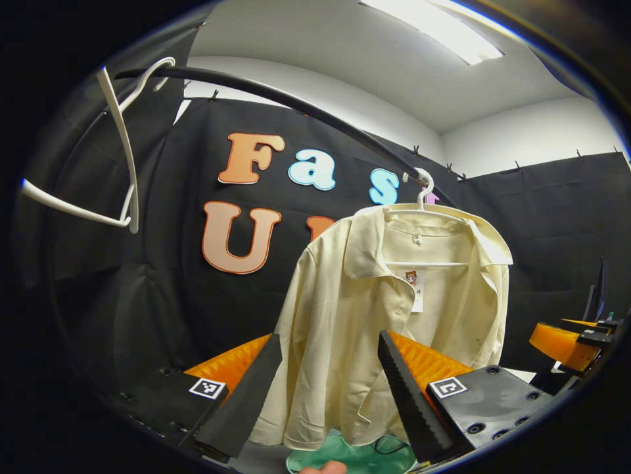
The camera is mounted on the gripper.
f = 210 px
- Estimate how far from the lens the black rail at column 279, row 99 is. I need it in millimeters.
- Around 190 millimeters.
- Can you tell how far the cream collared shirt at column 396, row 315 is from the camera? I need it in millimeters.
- Its depth is about 258 millimeters.
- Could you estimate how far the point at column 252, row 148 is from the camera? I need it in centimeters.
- About 90.1 centimeters.
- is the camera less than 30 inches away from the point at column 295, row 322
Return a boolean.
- True
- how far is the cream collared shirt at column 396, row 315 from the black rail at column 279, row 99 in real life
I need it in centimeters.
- The distance is about 34.6 centimeters.
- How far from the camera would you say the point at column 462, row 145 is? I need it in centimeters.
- The camera is 165.8 centimeters from the point at column 462, row 145.
